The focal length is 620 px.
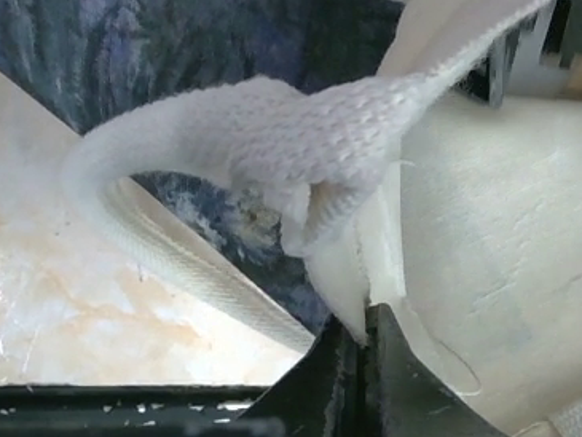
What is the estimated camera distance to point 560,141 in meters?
0.229

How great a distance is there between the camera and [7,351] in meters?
0.266

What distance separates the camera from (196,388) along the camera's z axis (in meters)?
0.306

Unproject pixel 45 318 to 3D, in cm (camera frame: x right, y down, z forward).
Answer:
(-10.2, 4.2, 27.0)

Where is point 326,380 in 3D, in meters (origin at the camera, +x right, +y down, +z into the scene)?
(0.006, 0.025, 0.097)

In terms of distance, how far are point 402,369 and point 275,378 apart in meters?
0.231

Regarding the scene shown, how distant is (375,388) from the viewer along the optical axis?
0.307ft

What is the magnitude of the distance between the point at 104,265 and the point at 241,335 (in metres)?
0.075

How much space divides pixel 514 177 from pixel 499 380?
3.02 inches

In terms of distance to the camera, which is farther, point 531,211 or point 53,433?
point 531,211

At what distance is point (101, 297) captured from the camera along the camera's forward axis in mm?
278

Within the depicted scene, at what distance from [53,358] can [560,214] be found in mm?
218

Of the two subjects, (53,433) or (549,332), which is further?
(549,332)

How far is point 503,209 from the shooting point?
0.763ft

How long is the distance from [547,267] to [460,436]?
17.6 centimetres

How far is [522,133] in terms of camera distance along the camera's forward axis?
228mm

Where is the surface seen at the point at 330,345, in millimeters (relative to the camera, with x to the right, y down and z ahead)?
(7, 23, 115)

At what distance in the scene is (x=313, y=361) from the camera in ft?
0.348

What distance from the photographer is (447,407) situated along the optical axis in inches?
3.31

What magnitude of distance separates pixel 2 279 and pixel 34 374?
4.4 centimetres
